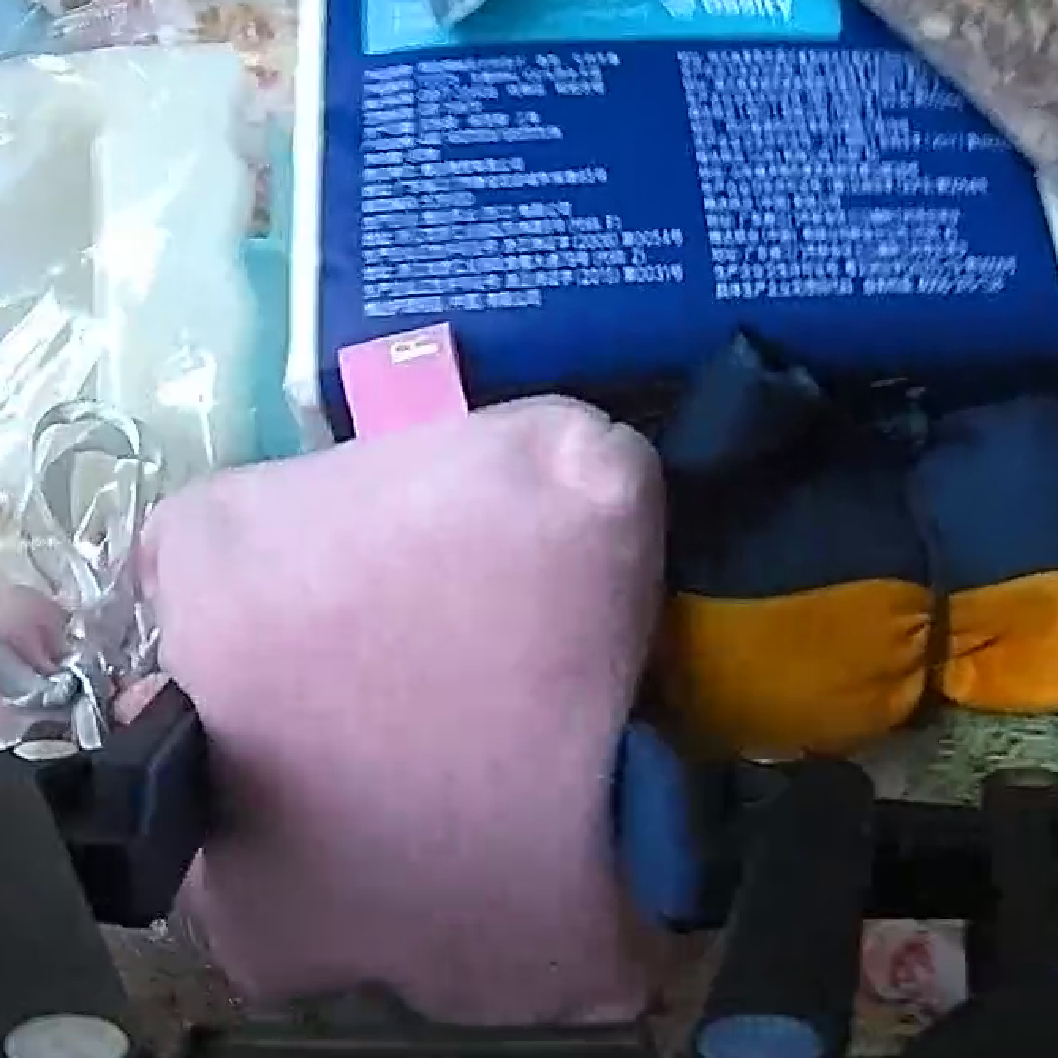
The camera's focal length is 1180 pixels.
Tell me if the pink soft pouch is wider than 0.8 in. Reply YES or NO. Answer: YES.
